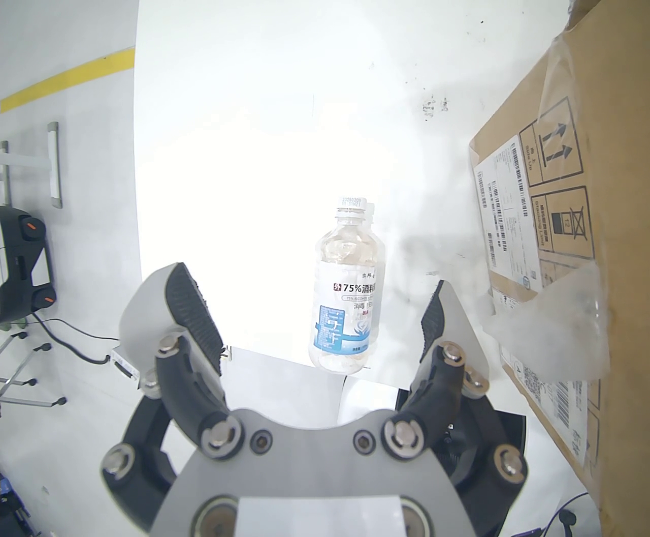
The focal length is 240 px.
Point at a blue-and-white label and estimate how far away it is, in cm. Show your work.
Pixel: (344, 290)
Edge pixels: (338, 354), (346, 265)
Apparent size = √((346 - 338)² + (354 - 265)²) = 89 px
Physical size ≈ 8.9 cm
Depth = focal length × physical size / apparent size = 240 × 8.9 / 89 = 24.0 cm
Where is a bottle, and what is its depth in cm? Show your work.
Pixel: (346, 254)
Edge pixels: (338, 372), (351, 197)
Apparent size = √((351 - 338)² + (372 - 197)²) = 175 px
Physical size ≈ 17.6 cm
Depth = focal length × physical size / apparent size = 240 × 17.6 / 175 = 24.1 cm
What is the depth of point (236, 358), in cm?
111.1
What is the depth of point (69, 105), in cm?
116.5
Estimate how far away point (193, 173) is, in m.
0.327
